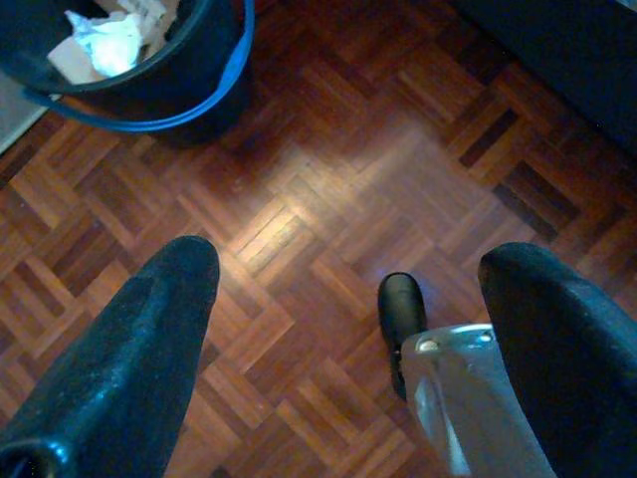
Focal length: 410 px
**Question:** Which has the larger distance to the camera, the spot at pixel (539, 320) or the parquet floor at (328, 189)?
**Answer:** Farther: the parquet floor at (328, 189)

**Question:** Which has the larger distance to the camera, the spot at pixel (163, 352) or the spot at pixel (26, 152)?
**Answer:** Farther: the spot at pixel (26, 152)

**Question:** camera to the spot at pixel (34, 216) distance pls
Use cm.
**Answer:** Roughly 70.5 cm from the viewpoint.

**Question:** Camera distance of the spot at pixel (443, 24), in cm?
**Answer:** The spot at pixel (443, 24) sits about 69.0 cm away.

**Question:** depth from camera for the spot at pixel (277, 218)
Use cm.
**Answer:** The depth is 67.6 cm.

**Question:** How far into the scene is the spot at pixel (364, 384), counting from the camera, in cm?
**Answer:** That's 63.8 cm.

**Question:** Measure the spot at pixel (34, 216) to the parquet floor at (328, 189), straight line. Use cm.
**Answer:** roughly 52.0 cm

